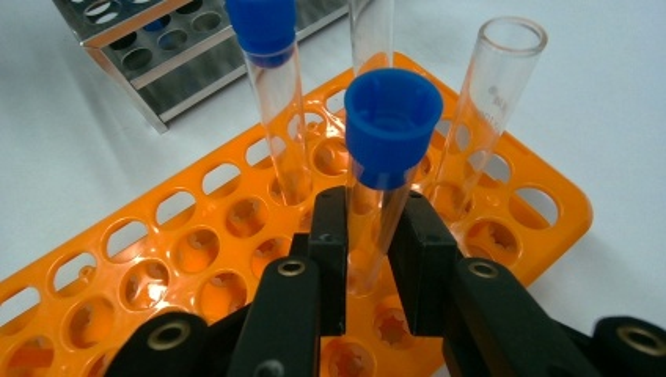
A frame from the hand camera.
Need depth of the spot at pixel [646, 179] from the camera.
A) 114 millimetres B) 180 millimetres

B

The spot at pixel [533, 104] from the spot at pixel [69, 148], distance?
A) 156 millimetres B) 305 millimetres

B

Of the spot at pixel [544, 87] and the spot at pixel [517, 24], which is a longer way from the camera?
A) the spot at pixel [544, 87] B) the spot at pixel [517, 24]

A

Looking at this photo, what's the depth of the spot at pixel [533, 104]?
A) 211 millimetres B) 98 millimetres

A

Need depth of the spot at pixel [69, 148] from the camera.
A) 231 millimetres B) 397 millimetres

A

